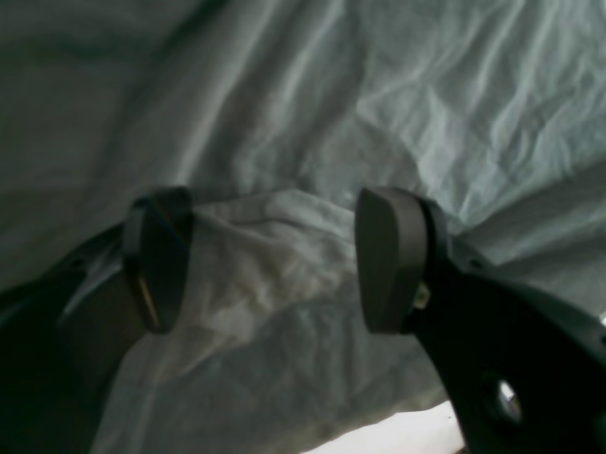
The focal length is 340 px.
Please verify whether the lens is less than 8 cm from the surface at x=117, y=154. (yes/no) no
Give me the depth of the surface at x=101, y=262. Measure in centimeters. 7.6
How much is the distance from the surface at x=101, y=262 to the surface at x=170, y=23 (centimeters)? 8.1
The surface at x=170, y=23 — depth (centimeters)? 10.9
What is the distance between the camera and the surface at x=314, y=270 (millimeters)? 144
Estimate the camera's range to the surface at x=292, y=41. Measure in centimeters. 12.4
